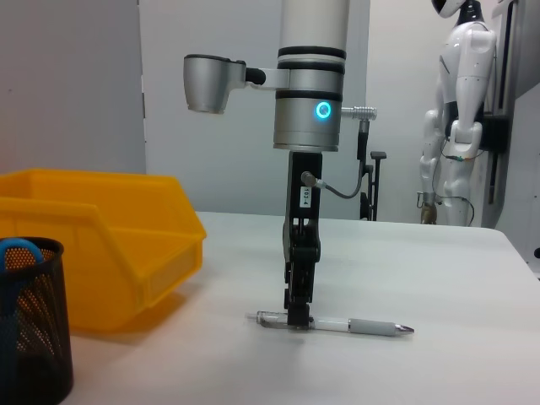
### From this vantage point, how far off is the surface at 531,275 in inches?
~23.7in

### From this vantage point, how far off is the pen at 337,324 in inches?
~18.1in

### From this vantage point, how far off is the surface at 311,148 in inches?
~15.2in

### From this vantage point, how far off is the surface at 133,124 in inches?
~34.9in

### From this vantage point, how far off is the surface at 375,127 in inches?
~105.3in

